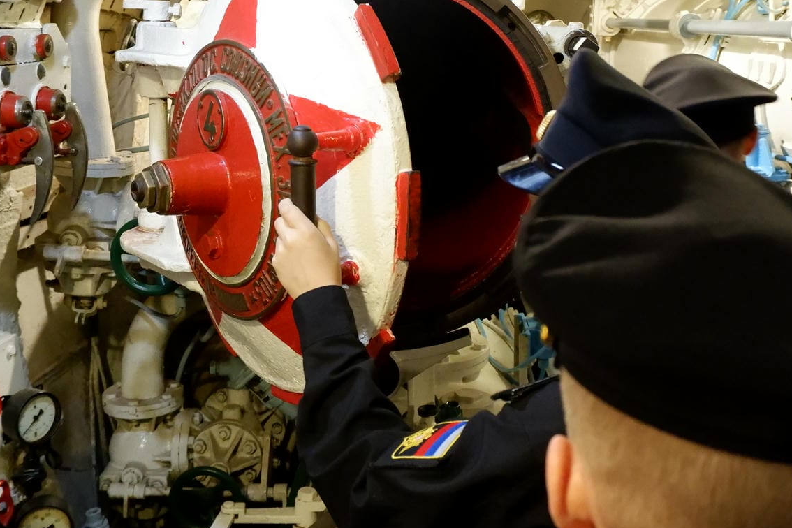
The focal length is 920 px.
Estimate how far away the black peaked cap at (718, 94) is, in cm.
168.0
